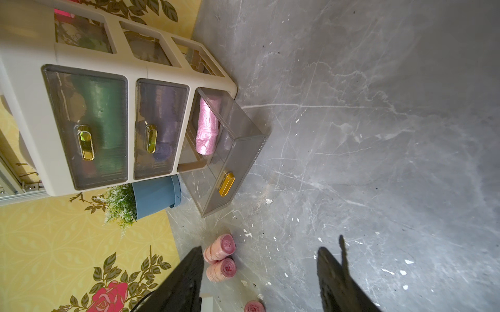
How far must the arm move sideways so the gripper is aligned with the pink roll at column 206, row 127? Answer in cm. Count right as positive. -9.2
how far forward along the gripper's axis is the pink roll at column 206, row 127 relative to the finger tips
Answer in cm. 25.5
